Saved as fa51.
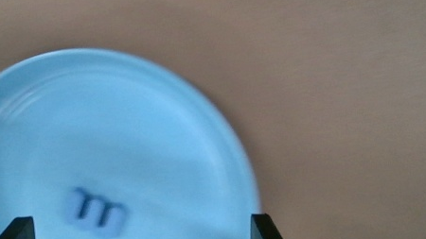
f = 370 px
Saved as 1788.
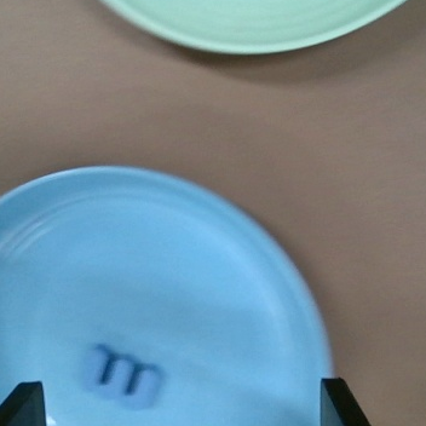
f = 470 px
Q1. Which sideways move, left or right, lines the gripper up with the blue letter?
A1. left

